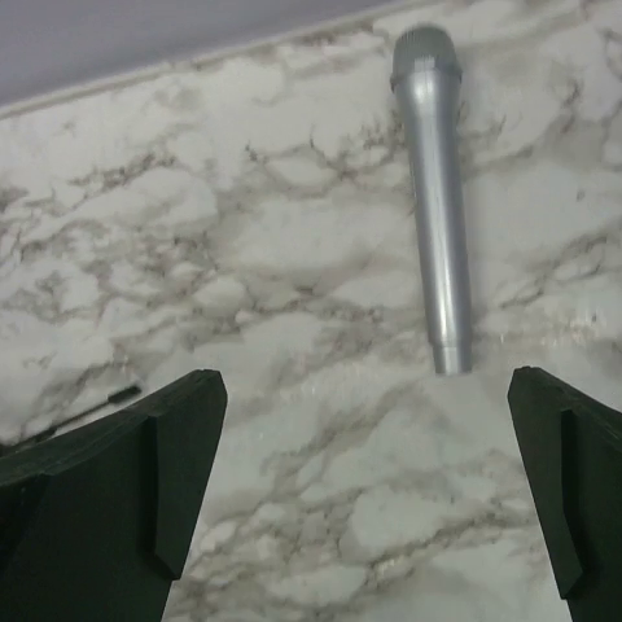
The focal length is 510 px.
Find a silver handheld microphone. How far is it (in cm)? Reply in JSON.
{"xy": [425, 64], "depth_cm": 33.2}
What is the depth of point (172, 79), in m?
0.417
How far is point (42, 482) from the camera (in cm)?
7.2
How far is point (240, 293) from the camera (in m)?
0.391
